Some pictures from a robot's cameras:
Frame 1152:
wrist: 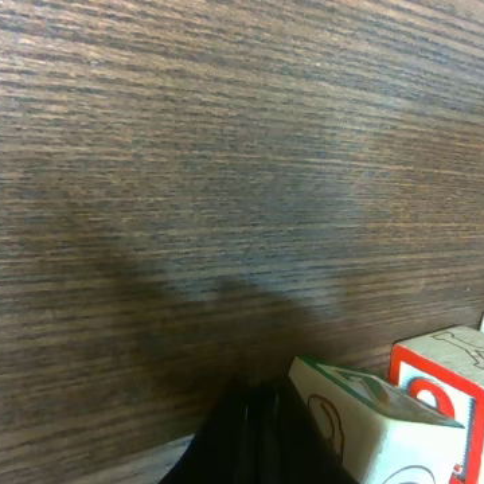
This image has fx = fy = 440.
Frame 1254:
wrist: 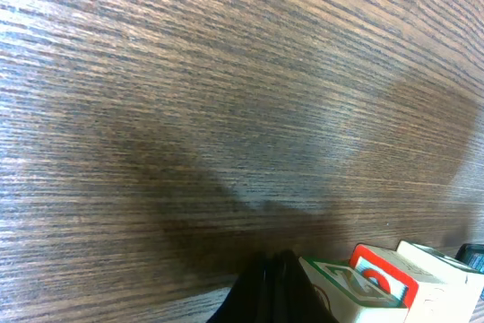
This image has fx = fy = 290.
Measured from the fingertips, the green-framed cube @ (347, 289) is 25 mm away.
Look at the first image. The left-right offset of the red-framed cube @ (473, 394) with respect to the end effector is 50 mm right.
